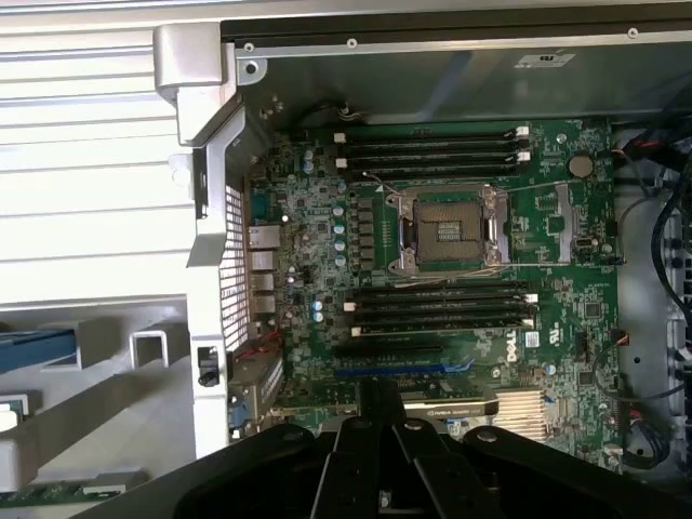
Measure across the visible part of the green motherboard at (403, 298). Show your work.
Physical size ≈ 29.3 cm
Endpoints: (273, 302), (617, 294)
Size in the image = √((617 − 273)² + (302 − 294)²) = 344 px
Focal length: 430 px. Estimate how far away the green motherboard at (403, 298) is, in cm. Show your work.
Depth = focal length × physical size / size in the image = 430 × 29.3 / 344 = 36.6 cm
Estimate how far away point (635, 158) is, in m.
0.355
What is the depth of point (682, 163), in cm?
34.8
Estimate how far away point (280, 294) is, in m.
0.357
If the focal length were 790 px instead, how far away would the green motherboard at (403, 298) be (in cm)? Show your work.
Depth = focal length × physical size / size in the image = 790 × 29.3 / 344 = 67.3 cm
